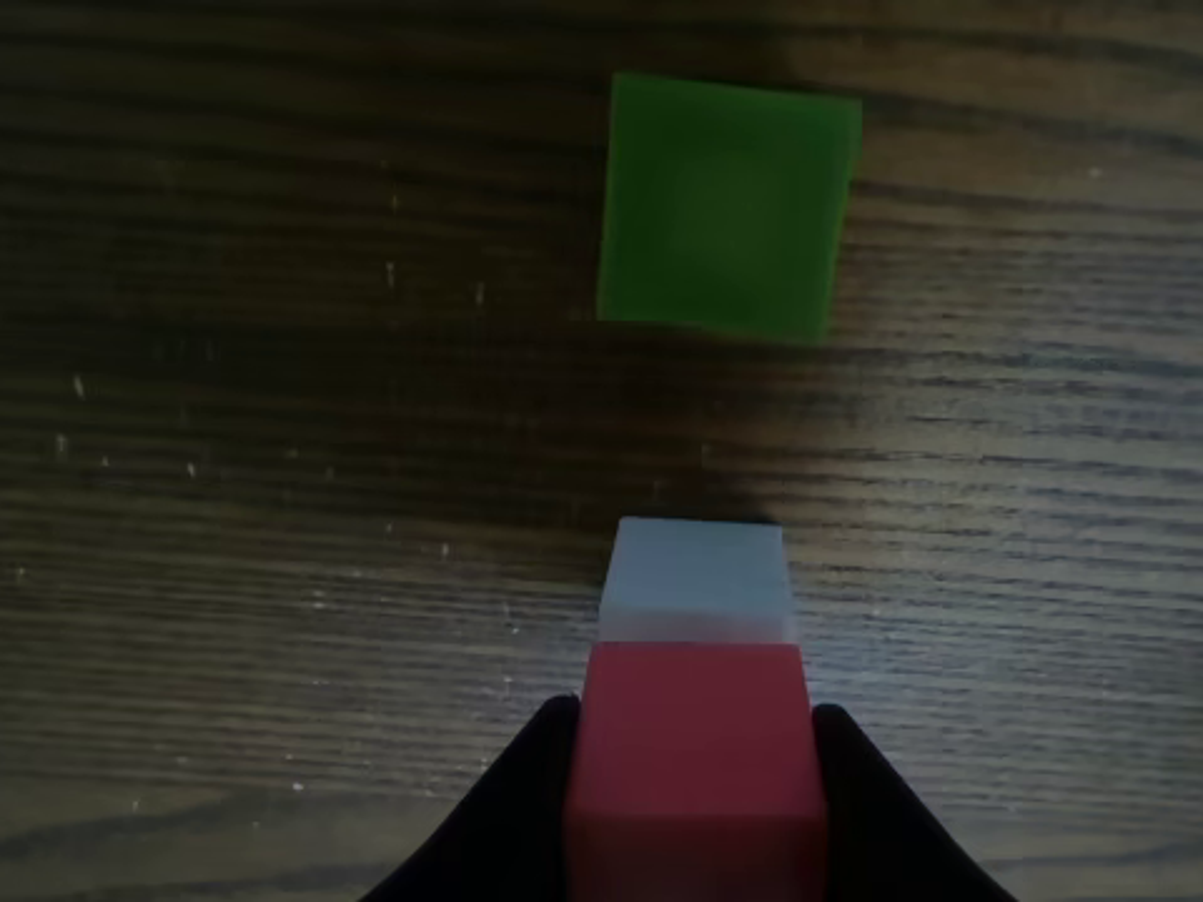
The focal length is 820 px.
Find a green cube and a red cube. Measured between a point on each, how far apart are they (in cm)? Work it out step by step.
Green cube: pixel (728, 201), depth ~ 8.7 cm
Red cube: pixel (695, 777), depth ~ 8.1 cm
Difference in the image plane ~ 5.9 cm
Depth difference = 8.7 - 8.1 = 0.6 cm
Total distance = sqrt(difference in the image plane**2 + depth difference**2) = sqrt(5.9**2 + 0.6**2) = 5.9 cm
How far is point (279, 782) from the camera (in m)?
0.150
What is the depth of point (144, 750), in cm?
14.8
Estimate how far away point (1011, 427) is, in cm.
12.2
